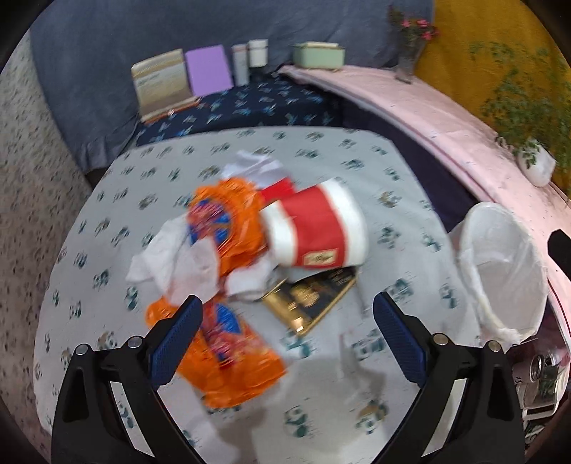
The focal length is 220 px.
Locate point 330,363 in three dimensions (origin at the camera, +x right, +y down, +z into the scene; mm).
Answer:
(42, 124, 179)

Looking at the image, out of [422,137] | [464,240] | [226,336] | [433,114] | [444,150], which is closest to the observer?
[226,336]

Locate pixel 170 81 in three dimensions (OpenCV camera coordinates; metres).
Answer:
(-0.449, -0.585, 0.615)

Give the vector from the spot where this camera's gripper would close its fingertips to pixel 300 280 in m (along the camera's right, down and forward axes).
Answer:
(0.015, 0.014, 0.087)

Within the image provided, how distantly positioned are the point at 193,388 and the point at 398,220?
32.4 cm

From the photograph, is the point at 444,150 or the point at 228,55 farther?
the point at 228,55

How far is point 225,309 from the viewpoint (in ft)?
0.66

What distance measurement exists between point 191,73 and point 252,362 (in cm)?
94.5

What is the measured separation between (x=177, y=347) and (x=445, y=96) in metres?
1.30

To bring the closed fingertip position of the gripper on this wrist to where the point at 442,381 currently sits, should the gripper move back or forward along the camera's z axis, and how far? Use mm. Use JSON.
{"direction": "back", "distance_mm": 87}

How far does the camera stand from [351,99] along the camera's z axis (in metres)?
0.55

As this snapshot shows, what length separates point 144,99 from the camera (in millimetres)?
598

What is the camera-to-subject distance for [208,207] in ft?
0.78

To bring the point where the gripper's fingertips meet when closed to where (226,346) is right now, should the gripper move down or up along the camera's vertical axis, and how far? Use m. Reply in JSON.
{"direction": "down", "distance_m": 0.070}

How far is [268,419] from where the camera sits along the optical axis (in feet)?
0.47

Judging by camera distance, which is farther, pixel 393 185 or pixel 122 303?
pixel 393 185

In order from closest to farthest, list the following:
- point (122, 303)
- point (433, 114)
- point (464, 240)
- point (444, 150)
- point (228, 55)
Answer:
point (122, 303)
point (464, 240)
point (444, 150)
point (433, 114)
point (228, 55)

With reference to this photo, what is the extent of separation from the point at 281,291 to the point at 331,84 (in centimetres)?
68.7

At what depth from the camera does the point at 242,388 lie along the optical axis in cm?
15.1

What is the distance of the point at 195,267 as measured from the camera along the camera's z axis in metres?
0.20

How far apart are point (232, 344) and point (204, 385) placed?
49mm

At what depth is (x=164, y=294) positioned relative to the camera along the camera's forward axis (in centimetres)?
18.8

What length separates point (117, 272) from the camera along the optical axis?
0.23 meters

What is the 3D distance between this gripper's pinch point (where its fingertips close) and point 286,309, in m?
0.08

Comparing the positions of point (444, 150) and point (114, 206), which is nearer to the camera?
point (114, 206)

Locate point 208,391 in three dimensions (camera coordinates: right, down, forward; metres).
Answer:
(-0.066, 0.136, 0.142)

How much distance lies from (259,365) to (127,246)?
0.24 m
